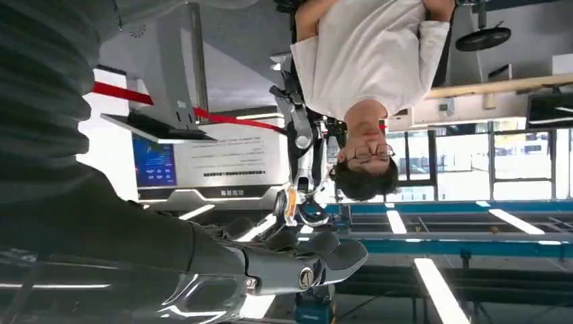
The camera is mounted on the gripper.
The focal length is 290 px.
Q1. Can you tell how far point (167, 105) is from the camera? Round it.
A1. 130 centimeters

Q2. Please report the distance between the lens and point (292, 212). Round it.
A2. 209 centimeters

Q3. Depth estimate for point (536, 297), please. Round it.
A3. 272 centimeters

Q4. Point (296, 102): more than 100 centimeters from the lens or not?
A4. yes

